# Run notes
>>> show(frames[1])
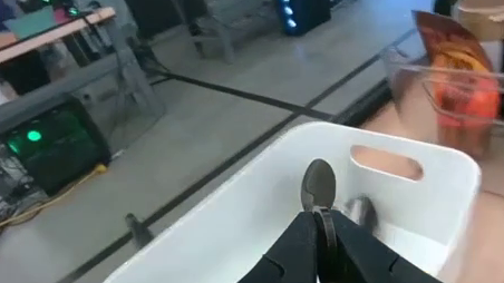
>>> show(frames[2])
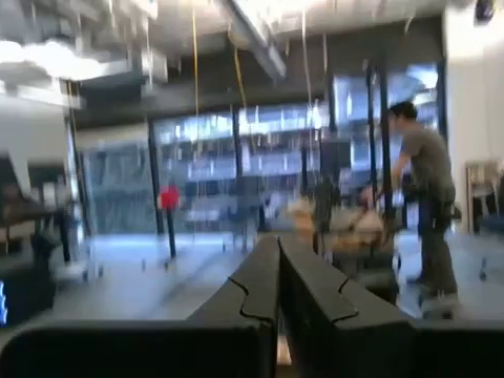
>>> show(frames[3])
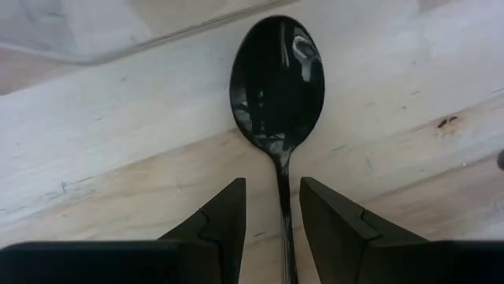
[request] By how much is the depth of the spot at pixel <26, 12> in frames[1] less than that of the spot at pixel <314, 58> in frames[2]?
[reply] 1.67m.
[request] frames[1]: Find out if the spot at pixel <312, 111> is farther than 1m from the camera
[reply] Yes.
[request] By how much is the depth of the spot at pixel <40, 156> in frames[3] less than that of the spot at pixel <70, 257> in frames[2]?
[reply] 4.51m.
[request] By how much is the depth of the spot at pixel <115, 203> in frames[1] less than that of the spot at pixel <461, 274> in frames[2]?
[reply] 1.05m.
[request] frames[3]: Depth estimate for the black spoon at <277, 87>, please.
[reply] 0.10m.
